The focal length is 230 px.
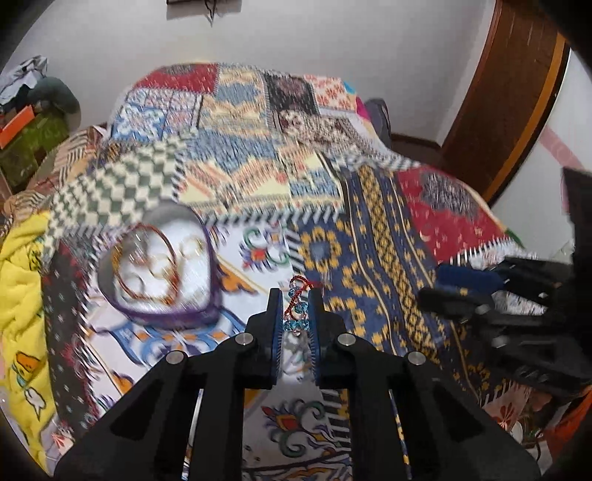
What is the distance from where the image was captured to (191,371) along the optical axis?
6.2 centimetres

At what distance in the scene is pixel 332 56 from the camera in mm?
1080

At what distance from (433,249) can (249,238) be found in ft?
0.656

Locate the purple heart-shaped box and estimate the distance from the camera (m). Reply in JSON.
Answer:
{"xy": [159, 274], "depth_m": 0.146}

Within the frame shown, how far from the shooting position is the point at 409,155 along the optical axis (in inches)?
63.94

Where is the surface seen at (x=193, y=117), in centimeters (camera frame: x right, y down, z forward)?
(-24.7, -28.8, 44.5)

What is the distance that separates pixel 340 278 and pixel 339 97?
0.634m

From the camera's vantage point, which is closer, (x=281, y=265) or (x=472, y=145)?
(x=281, y=265)

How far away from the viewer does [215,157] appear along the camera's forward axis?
23.3 cm

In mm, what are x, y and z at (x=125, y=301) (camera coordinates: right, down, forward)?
(-123, 45, 124)

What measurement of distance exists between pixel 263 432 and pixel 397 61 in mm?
1863

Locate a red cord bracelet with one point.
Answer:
[298,307]

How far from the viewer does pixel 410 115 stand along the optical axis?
1549 millimetres

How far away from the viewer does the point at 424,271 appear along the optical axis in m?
0.217

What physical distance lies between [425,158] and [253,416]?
2107 millimetres

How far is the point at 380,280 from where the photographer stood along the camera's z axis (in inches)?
8.12

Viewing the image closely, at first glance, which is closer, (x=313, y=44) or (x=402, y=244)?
(x=402, y=244)

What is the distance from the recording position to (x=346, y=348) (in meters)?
0.074

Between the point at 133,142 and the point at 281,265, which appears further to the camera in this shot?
the point at 133,142
